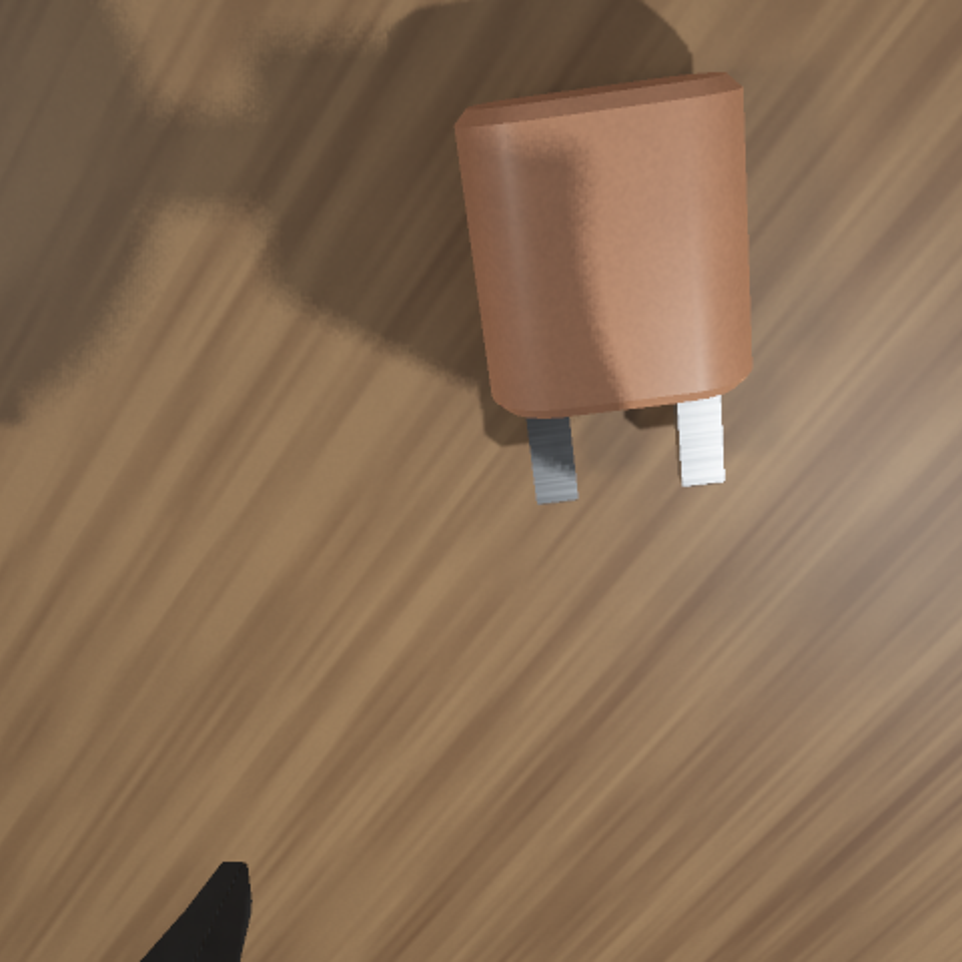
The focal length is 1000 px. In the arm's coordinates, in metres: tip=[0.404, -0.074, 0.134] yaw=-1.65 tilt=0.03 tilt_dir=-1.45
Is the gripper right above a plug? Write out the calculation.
Plug: at (612, 261)
Spot straight below the gripper: (564, 573)
Gap right in the image ≈ 0.002 m
Gap up in the image ≈ 0.057 m
Image right, in the arm's axes = (cos(yaw), sin(yaw)) = (cos(-1.65), sin(-1.65)) = (-0.079, -0.997)
Image up, in the arm's axes = (-sin(yaw), cos(yaw)) = (0.997, -0.079)
Move = gap right · image right + gap up · image up = 0.002 · (-0.079, -0.997) + 0.057 · (0.997, -0.079) = (0.057, -0.006) m
Target = tip + move = (0.404, -0.074) + (0.057, -0.006) = (0.461, -0.080) m
Distance to move = √(0.057² + (-0.006)²) = 0.057 m
Lined up (within 0.02 m)? 0.057 ≥ 0.02, so no
